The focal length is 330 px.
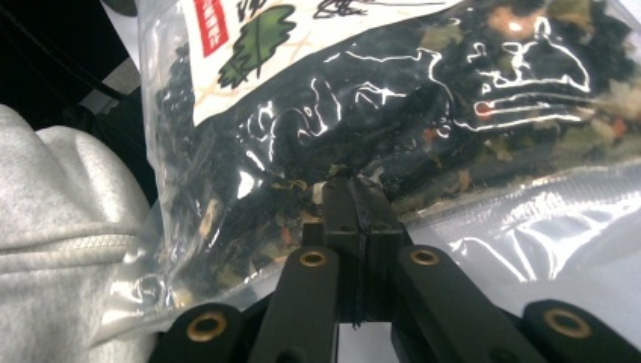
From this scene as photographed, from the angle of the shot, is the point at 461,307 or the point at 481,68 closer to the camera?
the point at 461,307

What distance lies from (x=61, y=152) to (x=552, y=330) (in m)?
0.337

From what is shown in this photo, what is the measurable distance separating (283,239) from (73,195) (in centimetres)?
17.4

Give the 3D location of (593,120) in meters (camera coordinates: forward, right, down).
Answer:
(0.096, 0.080, -0.018)

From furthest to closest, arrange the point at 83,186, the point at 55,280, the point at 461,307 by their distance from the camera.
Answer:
the point at 83,186 > the point at 55,280 > the point at 461,307

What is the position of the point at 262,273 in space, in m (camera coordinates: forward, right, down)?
(0.129, -0.023, 0.036)

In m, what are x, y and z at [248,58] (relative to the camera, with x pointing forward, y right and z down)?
(0.144, -0.031, -0.054)

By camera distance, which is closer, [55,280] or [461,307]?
[461,307]

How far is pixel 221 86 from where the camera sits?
0.482 ft

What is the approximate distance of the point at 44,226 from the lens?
0.586ft

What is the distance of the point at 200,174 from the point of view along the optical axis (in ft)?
0.462

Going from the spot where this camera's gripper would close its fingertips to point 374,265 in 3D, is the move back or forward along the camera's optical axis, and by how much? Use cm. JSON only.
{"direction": "back", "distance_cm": 3.4}

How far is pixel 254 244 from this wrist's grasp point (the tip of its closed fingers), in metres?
0.040

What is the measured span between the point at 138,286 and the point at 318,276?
0.158 meters

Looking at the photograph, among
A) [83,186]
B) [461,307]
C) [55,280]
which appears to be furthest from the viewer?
[83,186]

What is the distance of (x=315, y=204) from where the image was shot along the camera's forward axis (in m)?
0.116

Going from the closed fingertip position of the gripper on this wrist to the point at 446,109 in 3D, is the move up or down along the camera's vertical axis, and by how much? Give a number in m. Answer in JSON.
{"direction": "up", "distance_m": 0.028}

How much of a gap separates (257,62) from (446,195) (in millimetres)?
94

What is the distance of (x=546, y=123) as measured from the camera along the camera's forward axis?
94 millimetres

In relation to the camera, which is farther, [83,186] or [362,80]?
[83,186]

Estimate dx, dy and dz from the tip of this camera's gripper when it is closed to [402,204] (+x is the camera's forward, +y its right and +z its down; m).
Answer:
(0.001, 0.020, 0.002)

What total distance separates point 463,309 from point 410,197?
0.058m

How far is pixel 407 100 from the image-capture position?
3.79 inches

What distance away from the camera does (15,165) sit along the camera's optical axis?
0.677 feet

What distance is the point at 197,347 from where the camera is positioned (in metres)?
0.052

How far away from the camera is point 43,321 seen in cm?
16.0

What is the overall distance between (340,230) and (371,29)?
6.9 centimetres
